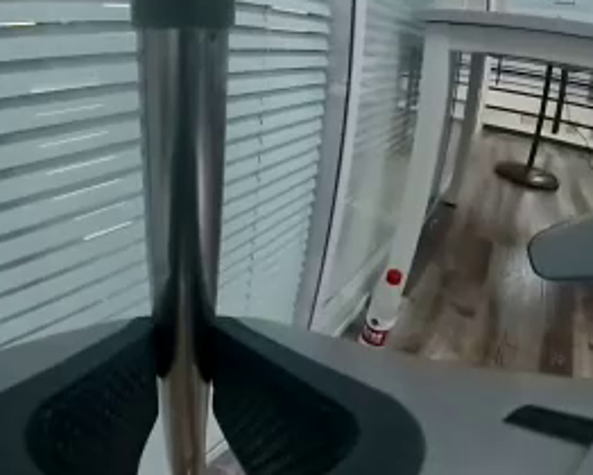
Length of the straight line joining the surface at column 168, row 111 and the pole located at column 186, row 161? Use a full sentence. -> The surface at column 168, row 111 and the pole located at column 186, row 161 are 1.3 cm apart.
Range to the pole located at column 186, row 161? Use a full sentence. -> Seen from the camera, the pole located at column 186, row 161 lies at a depth of 7.7 cm.
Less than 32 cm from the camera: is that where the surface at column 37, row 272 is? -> yes
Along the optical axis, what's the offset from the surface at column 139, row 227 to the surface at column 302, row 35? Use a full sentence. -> Seen from the camera, the surface at column 302, row 35 lies further off than the surface at column 139, row 227 by about 10.6 cm.
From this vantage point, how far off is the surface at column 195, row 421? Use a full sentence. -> The surface at column 195, row 421 appears at a camera distance of 11.5 cm.
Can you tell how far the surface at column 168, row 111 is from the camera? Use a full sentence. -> The estimated depth of the surface at column 168, row 111 from the camera is 7.0 cm.
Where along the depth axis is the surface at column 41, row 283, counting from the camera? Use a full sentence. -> Looking through the camera, the surface at column 41, row 283 is about 21.3 cm away.
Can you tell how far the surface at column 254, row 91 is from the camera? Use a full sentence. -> The surface at column 254, row 91 appears at a camera distance of 34.0 cm.
